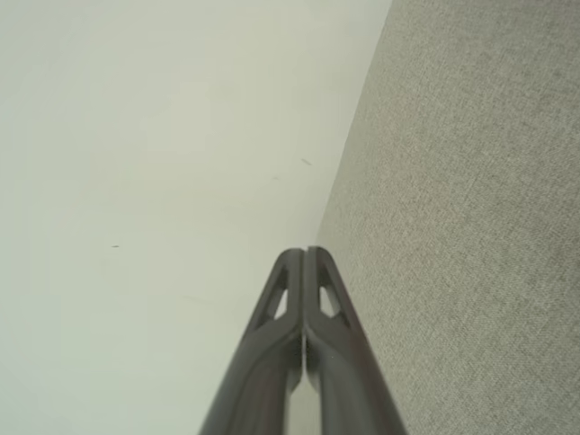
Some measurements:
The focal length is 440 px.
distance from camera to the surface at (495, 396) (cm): 18.6
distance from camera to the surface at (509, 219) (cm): 19.3
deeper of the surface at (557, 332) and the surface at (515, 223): surface at (515, 223)
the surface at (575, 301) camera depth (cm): 15.7
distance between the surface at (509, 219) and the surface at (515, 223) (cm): 0.4
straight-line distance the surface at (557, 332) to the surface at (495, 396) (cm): 4.4
